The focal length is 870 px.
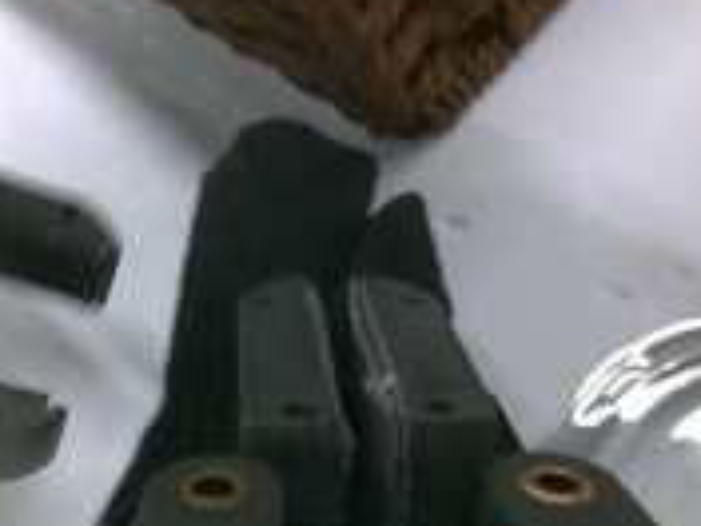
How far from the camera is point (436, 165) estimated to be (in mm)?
187

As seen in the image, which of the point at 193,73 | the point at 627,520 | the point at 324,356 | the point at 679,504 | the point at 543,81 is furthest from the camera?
the point at 193,73

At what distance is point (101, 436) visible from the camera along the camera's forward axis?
19.0cm

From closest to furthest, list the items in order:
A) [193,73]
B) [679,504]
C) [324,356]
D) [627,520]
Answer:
[627,520] < [324,356] < [679,504] < [193,73]

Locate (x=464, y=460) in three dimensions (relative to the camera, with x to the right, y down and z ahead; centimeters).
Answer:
(1.0, 1.7, 7.6)

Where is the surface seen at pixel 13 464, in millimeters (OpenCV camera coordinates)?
(-56, 33, 137)

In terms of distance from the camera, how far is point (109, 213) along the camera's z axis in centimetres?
22.4

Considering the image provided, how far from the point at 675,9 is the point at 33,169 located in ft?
0.565

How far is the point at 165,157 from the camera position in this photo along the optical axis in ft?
0.741

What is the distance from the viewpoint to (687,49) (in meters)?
0.176

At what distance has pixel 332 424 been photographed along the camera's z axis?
0.076 m

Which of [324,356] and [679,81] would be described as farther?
[679,81]

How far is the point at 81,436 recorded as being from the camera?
19.2 centimetres

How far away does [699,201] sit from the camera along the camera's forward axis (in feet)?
0.523

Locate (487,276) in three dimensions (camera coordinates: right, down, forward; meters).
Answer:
(0.026, 0.003, 0.169)

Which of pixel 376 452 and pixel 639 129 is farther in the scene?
pixel 639 129

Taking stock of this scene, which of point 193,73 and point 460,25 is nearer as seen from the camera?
point 460,25

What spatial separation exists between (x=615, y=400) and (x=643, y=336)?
1.3 cm

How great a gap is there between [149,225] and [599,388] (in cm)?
11.8

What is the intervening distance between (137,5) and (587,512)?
23.5 centimetres

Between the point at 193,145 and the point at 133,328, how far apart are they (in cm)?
5.2

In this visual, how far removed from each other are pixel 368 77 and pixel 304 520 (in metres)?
0.112

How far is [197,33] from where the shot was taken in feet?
0.798
